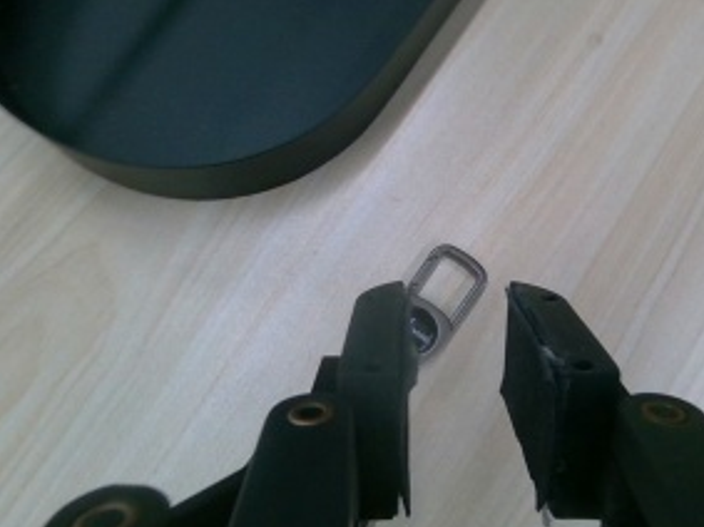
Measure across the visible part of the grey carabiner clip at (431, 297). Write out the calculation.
Actual span ≈ 2.1 cm
Edge pixels: (411, 283), (462, 319)
Apparent span = sqrt((462 - 411)^2 + (319 - 283)^2) = 62 px
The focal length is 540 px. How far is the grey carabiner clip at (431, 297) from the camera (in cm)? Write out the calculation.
Depth = focal length * actual span / apparent span = 540 * 2.1 / 62 = 18.3 cm
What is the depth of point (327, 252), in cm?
18.5
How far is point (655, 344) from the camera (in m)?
0.186
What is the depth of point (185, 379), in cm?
17.5
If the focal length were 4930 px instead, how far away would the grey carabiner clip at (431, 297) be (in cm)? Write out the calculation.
Depth = focal length * actual span / apparent span = 4930 * 2.1 / 62 = 167.0 cm
